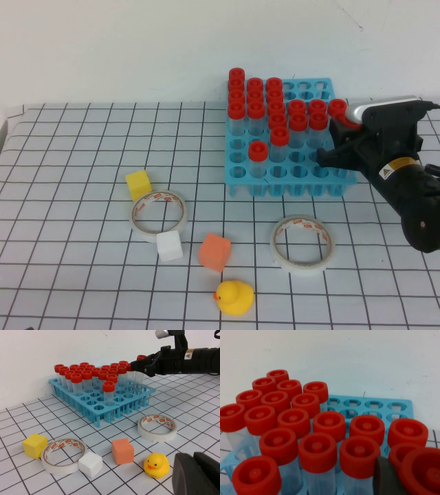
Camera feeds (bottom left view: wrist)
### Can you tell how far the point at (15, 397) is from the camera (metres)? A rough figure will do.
0.64m

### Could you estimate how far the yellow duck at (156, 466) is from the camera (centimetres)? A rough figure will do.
37cm

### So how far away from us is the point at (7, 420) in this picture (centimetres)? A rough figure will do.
57cm

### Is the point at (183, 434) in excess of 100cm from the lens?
no

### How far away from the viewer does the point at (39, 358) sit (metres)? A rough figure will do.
0.64m

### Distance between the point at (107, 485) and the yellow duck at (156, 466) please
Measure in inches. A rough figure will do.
4in

